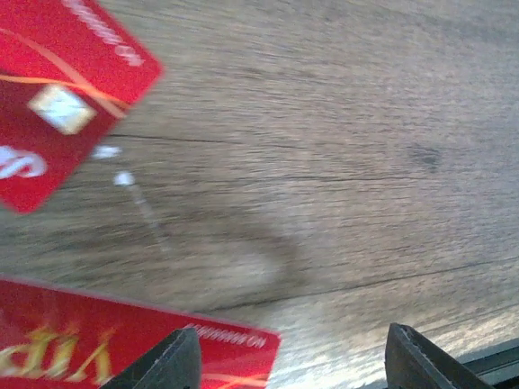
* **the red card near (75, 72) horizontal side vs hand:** left
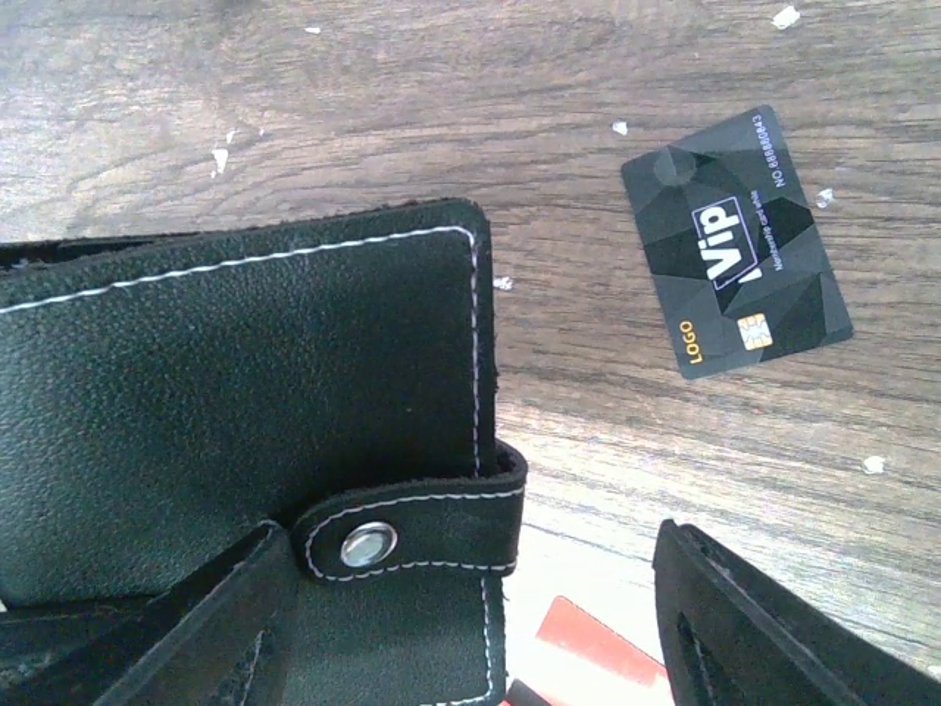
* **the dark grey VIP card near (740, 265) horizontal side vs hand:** right
